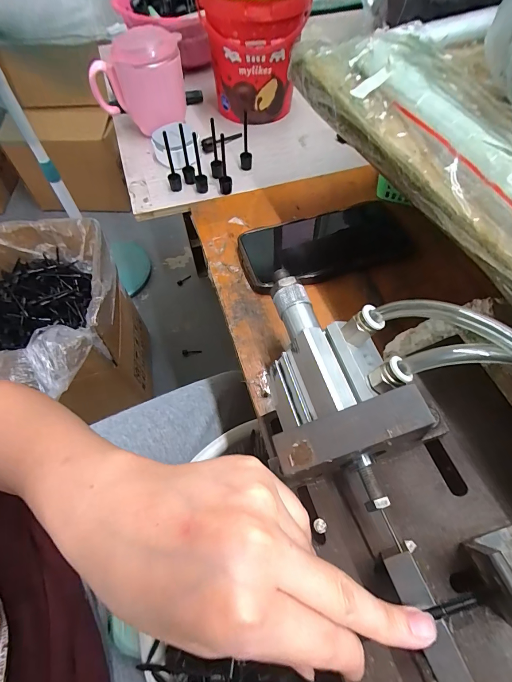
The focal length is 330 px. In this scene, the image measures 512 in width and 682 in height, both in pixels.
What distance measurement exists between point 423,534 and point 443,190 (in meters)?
0.19

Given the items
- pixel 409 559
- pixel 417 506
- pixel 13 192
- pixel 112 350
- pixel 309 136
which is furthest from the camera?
pixel 13 192

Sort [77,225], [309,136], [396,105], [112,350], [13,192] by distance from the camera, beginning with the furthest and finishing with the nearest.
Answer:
[13,192], [77,225], [112,350], [309,136], [396,105]

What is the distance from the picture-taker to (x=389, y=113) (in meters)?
0.22

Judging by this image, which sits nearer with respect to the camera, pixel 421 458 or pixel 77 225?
pixel 421 458

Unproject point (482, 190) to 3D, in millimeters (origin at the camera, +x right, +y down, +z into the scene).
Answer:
(112, -74, 170)

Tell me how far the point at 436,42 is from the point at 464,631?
1.227ft

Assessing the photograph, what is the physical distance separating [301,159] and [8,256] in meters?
0.77

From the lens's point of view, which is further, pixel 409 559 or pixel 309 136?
pixel 309 136

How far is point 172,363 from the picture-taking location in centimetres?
109.1

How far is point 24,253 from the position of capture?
0.82m

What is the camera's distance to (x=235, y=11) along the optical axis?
38.4 centimetres

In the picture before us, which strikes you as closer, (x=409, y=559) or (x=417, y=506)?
(x=409, y=559)

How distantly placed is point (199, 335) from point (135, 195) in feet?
2.47

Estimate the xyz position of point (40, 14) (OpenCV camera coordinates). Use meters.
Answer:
(-0.665, -0.997, 1.073)

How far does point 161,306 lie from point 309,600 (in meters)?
1.20

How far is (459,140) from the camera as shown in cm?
18.5

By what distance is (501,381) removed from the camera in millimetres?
213

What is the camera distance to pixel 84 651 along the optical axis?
270 millimetres

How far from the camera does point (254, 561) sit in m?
0.11

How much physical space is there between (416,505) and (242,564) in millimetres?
127

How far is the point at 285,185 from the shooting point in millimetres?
404

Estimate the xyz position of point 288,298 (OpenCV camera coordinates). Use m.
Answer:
(0.021, -0.027, 0.225)
